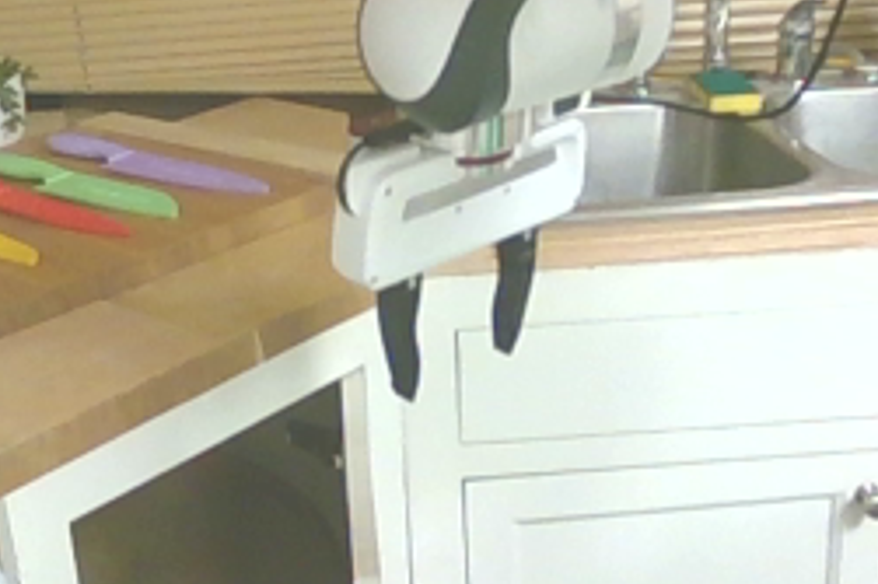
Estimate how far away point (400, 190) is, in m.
0.833
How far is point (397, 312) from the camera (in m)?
0.892
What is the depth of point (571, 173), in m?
0.933
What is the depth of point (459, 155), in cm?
85.4
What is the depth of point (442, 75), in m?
0.686
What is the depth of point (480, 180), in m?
0.881
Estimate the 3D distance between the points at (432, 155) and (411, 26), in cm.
16.5
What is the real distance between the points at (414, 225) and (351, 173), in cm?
5.7
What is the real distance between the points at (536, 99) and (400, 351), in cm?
23.8
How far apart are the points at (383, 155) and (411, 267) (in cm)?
7.5
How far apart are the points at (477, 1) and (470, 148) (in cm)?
18.5
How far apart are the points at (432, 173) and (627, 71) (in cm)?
14.2
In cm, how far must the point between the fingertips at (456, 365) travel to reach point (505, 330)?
4.4
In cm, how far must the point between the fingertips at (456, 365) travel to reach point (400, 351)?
6.0
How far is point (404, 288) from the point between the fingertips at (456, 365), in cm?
10.2
